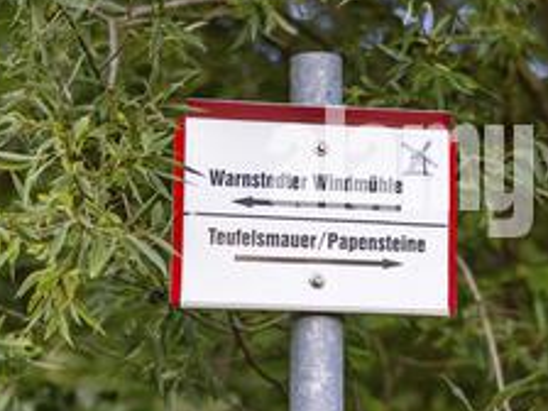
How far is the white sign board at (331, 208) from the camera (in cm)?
351.3
